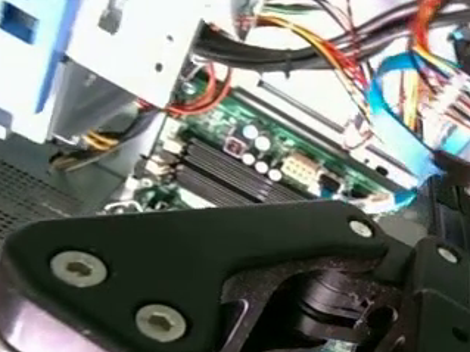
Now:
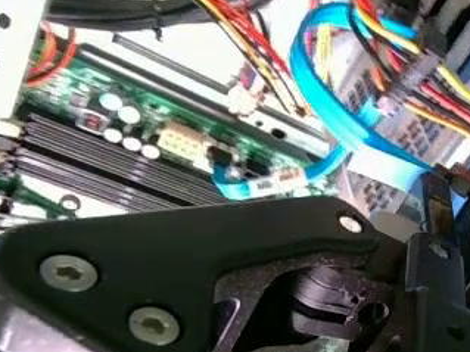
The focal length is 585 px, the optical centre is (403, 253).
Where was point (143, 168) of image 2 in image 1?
[268, 189]
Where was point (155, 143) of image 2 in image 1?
[279, 168]
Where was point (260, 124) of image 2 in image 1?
[367, 161]
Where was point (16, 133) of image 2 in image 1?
[178, 150]
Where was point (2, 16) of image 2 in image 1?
[168, 37]
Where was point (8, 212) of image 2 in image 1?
hidden
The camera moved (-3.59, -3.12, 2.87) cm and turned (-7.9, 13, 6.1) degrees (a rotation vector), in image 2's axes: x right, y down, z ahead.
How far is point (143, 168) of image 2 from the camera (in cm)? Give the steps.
Match in image 1: (268, 189)
Lens distortion: small
Without the rotation = (268, 189) rotated by (7.9, -13, -6.1) degrees = (101, 120)
Disparity in y = 120 − 168 = -48 px
Pixels from centre = 120 − 253 = -133 px
Depth = (focal length × move down − pixels from centre × move ahead) / disparity = (585 × (-3.12) − (-133) × 2.87) / (-48) = (-1825.2 − (-381.71)) / (-48) = -1443.49 / (-48) = 30.1 cm
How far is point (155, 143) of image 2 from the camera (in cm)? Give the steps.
Match in image 1: (279, 168)
Lens distortion: small
Without the rotation = (279, 168) rotated by (7.9, -13, -6.1) degrees = (110, 96)
Disparity in y = 96 − 143 = -47 px
Pixels from centre = 96 − 253 = -157 px
Depth = (focal length × move down − pixels from centre × move ahead) / disparity = (585 × (-3.12) − (-157) × 2.87) / (-47) = (-1825.2 − (-450.59)) / (-47) = -1374.61 / (-47) = 29.2 cm
